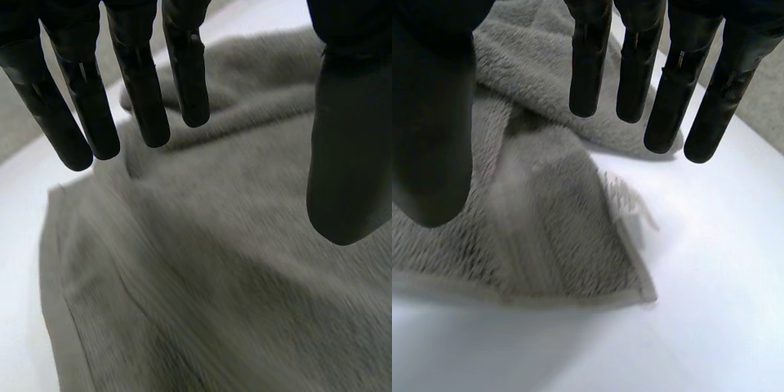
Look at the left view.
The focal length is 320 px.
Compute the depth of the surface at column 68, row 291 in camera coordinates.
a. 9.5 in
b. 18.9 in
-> a. 9.5 in
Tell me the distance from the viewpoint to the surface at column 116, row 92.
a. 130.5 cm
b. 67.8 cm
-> b. 67.8 cm
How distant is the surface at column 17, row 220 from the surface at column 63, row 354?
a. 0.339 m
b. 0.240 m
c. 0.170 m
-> b. 0.240 m
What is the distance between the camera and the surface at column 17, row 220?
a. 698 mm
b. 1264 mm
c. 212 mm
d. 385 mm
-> d. 385 mm
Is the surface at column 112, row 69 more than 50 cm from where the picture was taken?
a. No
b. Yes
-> b. Yes
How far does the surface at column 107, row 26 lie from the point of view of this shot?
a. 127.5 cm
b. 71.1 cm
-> b. 71.1 cm
